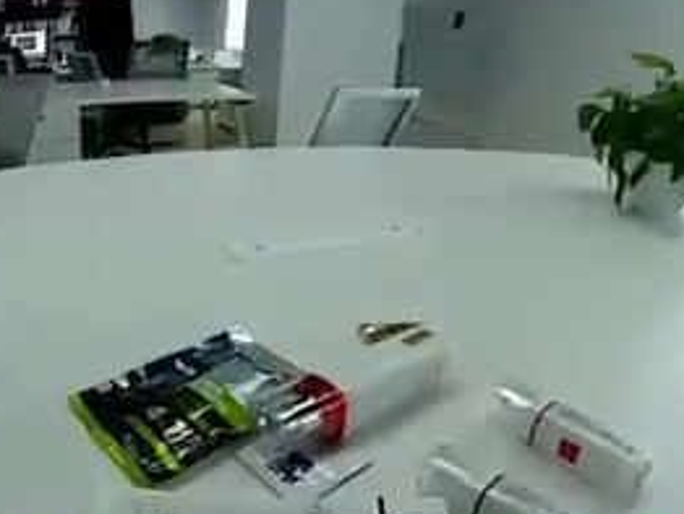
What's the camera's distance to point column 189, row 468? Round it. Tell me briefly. In camera coordinates, point column 189, row 468 has a depth of 31 centimetres.
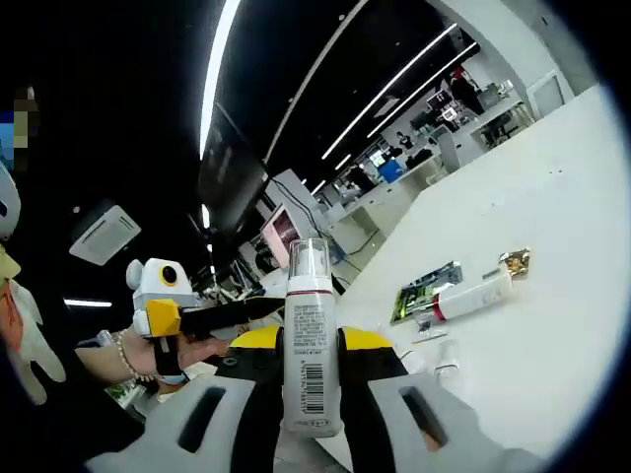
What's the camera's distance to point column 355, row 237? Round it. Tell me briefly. In camera coordinates, point column 355, row 237 has a depth of 388 centimetres.
